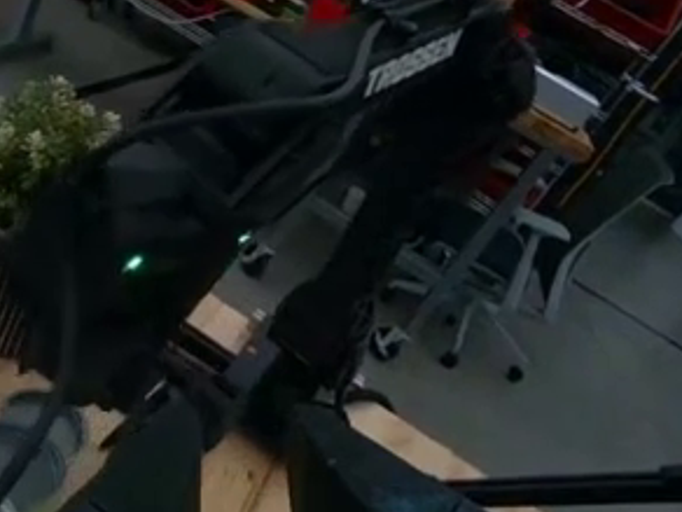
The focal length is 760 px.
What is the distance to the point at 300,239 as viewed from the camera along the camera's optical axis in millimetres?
3272

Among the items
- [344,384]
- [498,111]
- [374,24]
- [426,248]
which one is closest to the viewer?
[374,24]

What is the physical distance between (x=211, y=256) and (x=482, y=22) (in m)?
0.245

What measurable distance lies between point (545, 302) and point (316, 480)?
3.843 meters

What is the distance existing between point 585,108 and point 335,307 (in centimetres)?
225.1

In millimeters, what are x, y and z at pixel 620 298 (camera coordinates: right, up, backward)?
(1601, -264, -4853)

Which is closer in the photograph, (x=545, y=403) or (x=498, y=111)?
(x=498, y=111)

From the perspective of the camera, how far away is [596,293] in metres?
4.735

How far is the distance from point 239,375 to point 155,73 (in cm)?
391.6

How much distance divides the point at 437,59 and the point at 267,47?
0.411 ft

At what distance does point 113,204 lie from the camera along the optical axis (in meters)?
0.321

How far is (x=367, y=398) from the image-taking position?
916 mm

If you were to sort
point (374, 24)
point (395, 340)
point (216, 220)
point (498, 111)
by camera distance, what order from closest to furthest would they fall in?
1. point (216, 220)
2. point (374, 24)
3. point (498, 111)
4. point (395, 340)

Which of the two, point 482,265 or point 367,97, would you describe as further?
point 482,265

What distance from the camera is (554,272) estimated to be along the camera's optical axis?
368.3 centimetres

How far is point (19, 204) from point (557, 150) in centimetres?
235.8

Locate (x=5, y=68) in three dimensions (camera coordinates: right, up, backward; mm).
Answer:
(-1572, 889, -3400)

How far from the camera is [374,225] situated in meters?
0.656

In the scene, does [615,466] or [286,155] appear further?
[615,466]

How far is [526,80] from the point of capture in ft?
1.861

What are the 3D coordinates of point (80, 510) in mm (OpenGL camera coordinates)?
(-25, -24, -67)

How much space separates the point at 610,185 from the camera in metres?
3.418

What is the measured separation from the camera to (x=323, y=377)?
755 mm
